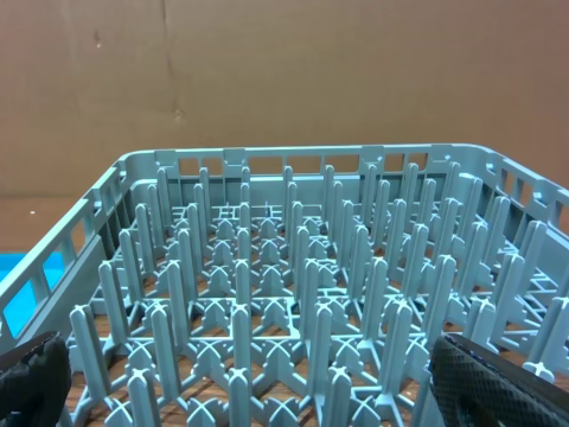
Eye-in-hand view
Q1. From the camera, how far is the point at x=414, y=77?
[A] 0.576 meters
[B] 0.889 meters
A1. [A]

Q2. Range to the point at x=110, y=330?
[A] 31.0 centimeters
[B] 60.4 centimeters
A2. [A]

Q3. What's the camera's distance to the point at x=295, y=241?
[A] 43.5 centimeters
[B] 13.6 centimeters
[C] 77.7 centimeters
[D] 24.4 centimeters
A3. [A]

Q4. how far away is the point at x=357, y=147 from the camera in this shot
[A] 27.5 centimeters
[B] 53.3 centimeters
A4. [B]

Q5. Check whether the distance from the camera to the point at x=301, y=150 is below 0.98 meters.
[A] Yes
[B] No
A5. [A]

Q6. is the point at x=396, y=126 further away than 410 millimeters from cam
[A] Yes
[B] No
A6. [A]

